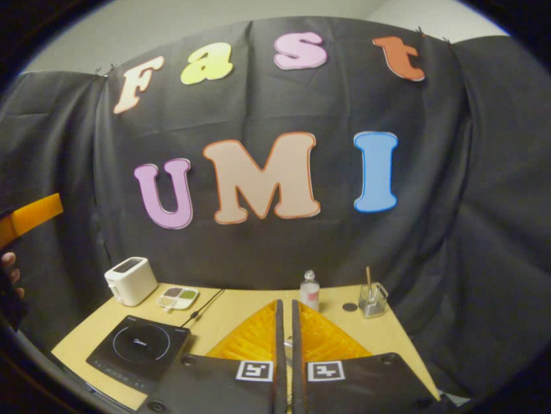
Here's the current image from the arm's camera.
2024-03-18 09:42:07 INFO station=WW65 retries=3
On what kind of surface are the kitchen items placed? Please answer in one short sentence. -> They are placed on a light, wood-coloured tabletop.
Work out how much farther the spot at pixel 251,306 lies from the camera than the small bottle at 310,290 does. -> 4.3 inches
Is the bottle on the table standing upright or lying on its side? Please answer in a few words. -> It is standing upright.
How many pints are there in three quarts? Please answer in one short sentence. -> There are six pints in three quarts.
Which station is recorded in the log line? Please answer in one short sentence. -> The recorded station is WW65.
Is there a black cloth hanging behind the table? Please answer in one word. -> Yes
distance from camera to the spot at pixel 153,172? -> 28.3 inches
